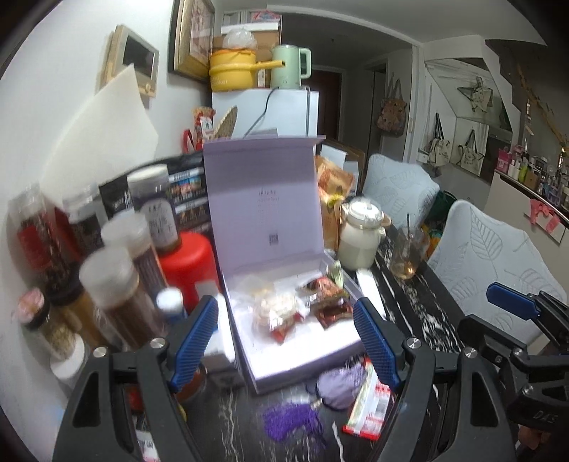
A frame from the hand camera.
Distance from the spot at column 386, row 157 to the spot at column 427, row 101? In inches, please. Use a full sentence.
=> The estimated distance from the spot at column 386, row 157 to the spot at column 427, row 101 is 54.3 inches.
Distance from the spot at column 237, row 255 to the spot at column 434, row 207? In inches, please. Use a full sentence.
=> The estimated distance from the spot at column 237, row 255 to the spot at column 434, row 207 is 82.1 inches.
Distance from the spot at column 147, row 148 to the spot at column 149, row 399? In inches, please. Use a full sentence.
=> The estimated distance from the spot at column 147, row 148 to the spot at column 149, row 399 is 21.7 inches.
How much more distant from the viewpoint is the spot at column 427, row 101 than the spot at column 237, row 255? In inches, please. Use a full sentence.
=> Relative to the camera, the spot at column 427, row 101 is deeper than the spot at column 237, row 255 by 38.6 inches.
